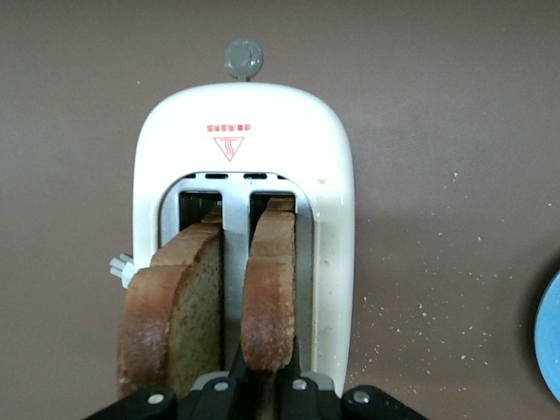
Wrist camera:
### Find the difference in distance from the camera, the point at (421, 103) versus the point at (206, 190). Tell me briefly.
Around 125 mm deeper.

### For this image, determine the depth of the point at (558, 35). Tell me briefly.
I'd say 313 mm.

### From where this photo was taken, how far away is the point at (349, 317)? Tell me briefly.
Close to 208 mm.

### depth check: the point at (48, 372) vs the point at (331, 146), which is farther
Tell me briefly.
Probably the point at (48, 372).

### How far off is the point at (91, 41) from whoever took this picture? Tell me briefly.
Roughly 374 mm from the viewpoint.

